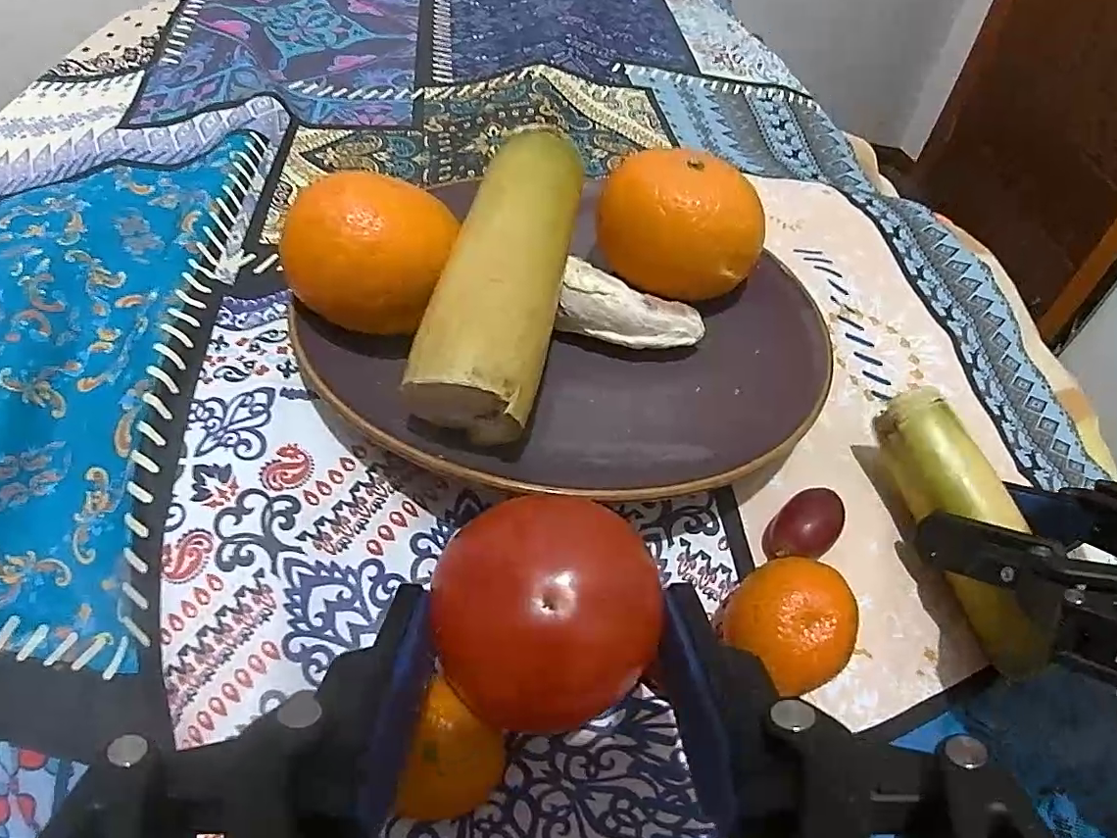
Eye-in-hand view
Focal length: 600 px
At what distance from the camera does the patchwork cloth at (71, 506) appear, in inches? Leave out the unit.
6
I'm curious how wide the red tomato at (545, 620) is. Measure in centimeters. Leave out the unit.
4
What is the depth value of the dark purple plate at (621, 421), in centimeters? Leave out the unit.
19
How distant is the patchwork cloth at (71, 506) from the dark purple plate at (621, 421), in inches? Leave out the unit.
7
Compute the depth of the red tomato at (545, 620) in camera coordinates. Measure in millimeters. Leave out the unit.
97
